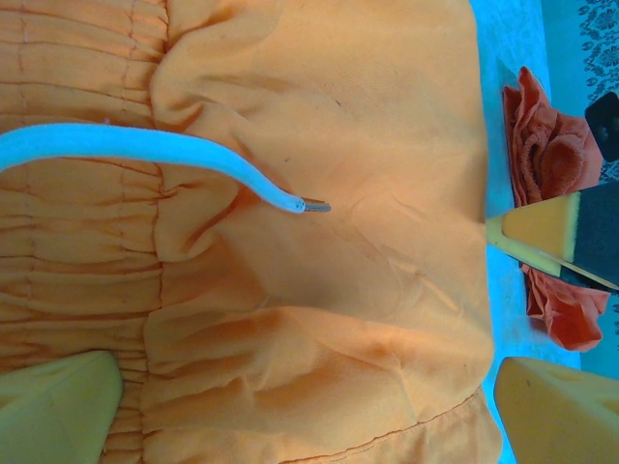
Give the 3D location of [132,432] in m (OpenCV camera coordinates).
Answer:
(-0.048, 0.056, 0.106)

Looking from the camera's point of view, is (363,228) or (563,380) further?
(363,228)

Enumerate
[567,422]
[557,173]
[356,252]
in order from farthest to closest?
[557,173], [356,252], [567,422]

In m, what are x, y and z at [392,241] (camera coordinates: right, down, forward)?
(0.043, 0.003, 0.183)

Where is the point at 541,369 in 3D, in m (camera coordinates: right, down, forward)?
(0.051, 0.029, 0.081)

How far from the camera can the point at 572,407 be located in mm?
69

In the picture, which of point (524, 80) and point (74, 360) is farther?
point (524, 80)

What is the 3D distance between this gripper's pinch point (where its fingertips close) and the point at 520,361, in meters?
0.05

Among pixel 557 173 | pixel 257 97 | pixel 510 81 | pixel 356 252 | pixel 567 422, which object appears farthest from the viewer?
pixel 510 81

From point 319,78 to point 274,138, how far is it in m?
0.04

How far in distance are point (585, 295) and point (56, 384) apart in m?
0.45

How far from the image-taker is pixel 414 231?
0.641 feet

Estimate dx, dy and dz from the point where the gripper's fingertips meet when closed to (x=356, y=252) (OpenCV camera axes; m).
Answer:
(0.022, -0.027, 0.066)

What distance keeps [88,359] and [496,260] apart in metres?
0.34

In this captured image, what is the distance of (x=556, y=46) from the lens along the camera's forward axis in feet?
2.05

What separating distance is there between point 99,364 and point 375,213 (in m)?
0.13

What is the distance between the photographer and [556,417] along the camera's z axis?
7.3cm

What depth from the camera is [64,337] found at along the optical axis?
0.10m

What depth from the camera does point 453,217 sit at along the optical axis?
219 millimetres

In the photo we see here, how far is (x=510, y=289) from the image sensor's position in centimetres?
36.2

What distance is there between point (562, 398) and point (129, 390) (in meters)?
0.11

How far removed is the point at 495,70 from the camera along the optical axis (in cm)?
39.6

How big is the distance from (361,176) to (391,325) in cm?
6.6

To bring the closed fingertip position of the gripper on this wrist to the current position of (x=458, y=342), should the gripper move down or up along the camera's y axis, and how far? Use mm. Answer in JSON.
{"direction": "down", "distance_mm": 22}

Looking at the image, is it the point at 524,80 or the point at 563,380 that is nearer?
the point at 563,380

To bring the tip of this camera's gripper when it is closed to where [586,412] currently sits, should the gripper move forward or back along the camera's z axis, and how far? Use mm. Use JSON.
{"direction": "back", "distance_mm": 28}

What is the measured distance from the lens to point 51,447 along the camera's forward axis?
7.2cm
